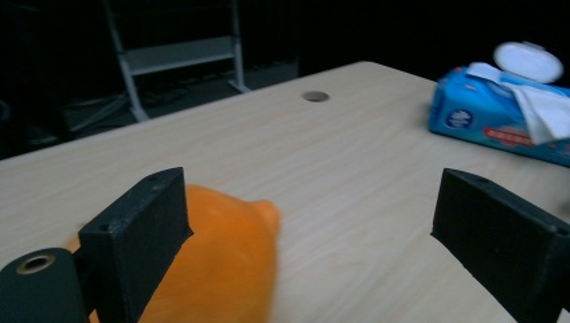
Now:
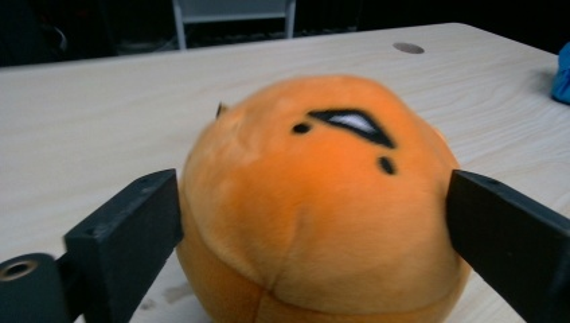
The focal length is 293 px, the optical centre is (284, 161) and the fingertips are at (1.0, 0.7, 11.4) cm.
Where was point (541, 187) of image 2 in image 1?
[401, 223]
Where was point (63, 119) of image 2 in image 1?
out of view
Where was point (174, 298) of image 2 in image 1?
out of view
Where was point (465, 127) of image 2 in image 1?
[350, 173]
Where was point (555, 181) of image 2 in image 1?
[415, 214]
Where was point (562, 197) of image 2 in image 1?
[417, 229]
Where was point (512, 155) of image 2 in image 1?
[384, 195]
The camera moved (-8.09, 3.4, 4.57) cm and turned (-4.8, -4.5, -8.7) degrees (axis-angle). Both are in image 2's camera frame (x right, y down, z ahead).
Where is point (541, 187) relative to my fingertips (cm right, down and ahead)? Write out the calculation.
Match in image 1: (401, 223)
Lens distortion: small
Without the rotation = (401, 223) rotated by (4.8, 4.5, 8.7) degrees = (417, 218)
Parallax in x = 417 - 541 = -124 px
Pixels from centre = 417 - 284 = 133 px
Depth = (focal length * move right - pixels from centre * move ahead) / parallax = (293 * (-8.09) - 133 * 4.57) / (-124) = (-2370.37 - 607.81) / (-124) = -2978.18 / (-124) = 24.0 cm
Right of the camera: about 21.2 cm
Down from the camera: about 2.2 cm
Offset = (right, down, depth) - fingertips = (21.2, 2.2, 24.0) - (1.0, 0.7, 11.4) = (20.2, 1.5, 12.6) cm
Between the fingers? no
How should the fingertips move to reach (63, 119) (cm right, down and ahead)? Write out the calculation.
Match in image 1: out of view, so can't triangulate
Depth by eye: about 25.5 cm
Right of the camera: about -19.5 cm
Down from the camera: about -3.8 cm
Offset = (right, down, depth) - fingertips = (-19.5, -3.8, 25.5) - (1.0, 0.7, 11.4) = (-20.5, -4.5, 14.1) cm
Between the fingers? no
